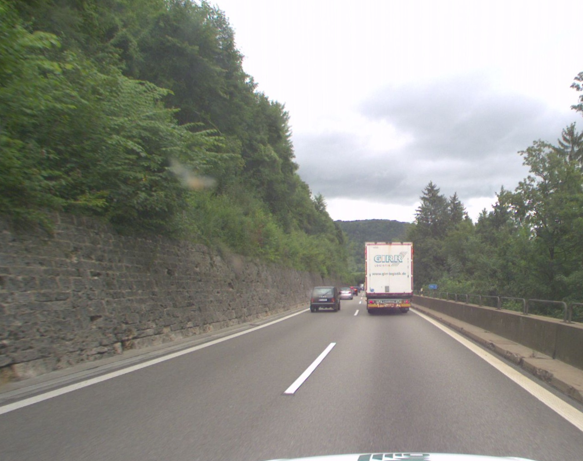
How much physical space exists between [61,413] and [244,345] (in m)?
6.54

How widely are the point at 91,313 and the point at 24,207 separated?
2.37m

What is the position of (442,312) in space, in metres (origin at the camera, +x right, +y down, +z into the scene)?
(8.14, 4.29, 22.34)

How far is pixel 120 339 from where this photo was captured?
10965mm

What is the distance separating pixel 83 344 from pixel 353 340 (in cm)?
645

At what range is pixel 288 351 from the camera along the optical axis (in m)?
10.6

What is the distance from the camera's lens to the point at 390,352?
9.84 m

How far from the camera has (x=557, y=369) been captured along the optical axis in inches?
245

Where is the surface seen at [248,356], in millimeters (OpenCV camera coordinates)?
(-891, 2825, 10138)

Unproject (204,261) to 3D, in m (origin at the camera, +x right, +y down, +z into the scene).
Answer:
(-3.05, 1.23, 17.59)

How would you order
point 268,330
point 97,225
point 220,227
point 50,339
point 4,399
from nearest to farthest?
1. point 4,399
2. point 50,339
3. point 97,225
4. point 268,330
5. point 220,227

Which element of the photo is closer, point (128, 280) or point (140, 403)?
point (140, 403)

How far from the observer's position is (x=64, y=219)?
1058 cm

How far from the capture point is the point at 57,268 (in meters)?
9.99

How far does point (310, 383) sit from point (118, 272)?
6.76 m

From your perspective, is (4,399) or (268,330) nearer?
(4,399)

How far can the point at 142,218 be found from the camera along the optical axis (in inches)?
564

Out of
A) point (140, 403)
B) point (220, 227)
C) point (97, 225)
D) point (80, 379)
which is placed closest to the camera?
point (140, 403)

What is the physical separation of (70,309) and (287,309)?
773 inches

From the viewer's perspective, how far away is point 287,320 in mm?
20735

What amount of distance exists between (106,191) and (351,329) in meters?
9.06

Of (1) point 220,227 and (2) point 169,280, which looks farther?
(1) point 220,227

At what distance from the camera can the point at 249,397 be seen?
6177mm
